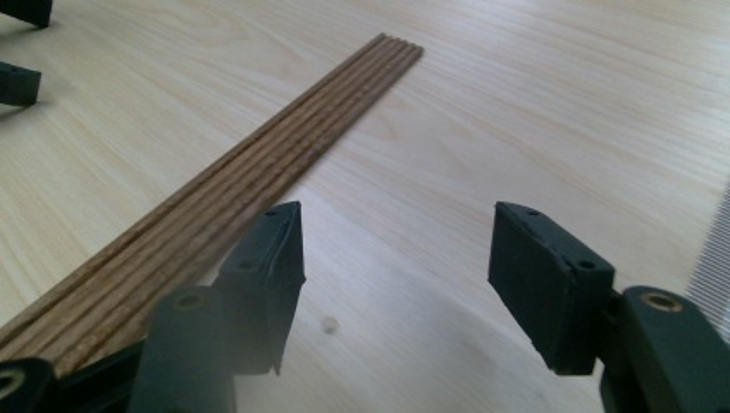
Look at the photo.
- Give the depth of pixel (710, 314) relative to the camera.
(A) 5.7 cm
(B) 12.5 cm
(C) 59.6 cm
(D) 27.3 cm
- (B)
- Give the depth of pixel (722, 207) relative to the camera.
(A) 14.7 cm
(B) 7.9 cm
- (A)
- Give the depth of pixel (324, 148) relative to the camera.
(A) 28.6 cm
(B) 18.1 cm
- (B)
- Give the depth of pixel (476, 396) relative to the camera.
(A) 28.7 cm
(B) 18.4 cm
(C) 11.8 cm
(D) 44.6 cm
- (C)
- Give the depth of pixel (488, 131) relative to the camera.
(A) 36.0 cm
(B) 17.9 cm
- (B)
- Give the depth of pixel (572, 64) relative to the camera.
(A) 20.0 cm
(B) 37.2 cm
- (A)
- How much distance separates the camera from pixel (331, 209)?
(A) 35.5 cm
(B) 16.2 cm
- (B)
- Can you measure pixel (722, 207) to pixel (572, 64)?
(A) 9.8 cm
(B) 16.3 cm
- (A)
